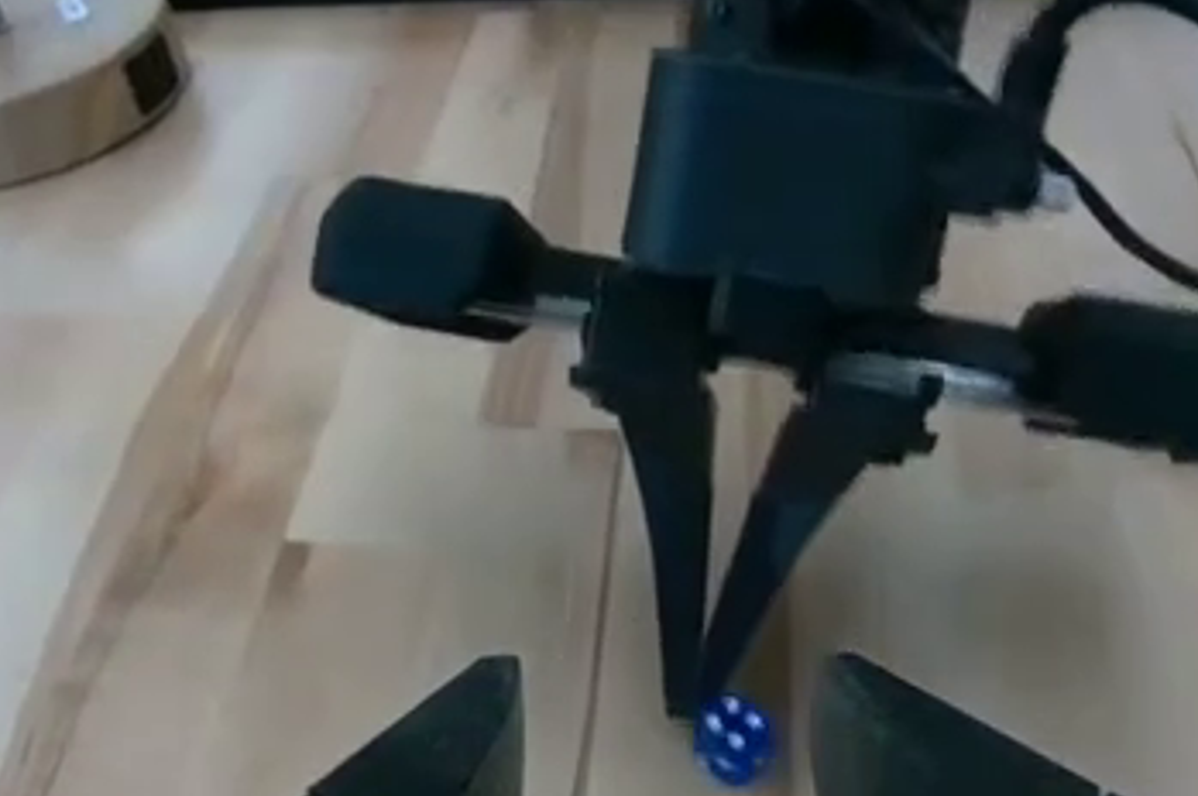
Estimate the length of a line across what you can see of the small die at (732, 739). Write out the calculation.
True span ≈ 1.7 cm
Opposite edges: (703, 710), (761, 768)
Span in the image = √((761 − 703)² + (768 − 710)²) = 82 px
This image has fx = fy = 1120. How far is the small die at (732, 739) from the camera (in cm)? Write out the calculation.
Depth = focal length × true span / span in the image = 1120 × 1.7 / 82 = 23.2 cm
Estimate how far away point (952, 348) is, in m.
0.223
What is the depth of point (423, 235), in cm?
22.8
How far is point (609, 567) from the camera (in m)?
0.279
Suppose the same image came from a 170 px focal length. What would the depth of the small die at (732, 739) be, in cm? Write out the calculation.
Depth = focal length × true span / span in the image = 170 × 1.7 / 82 = 3.5 cm
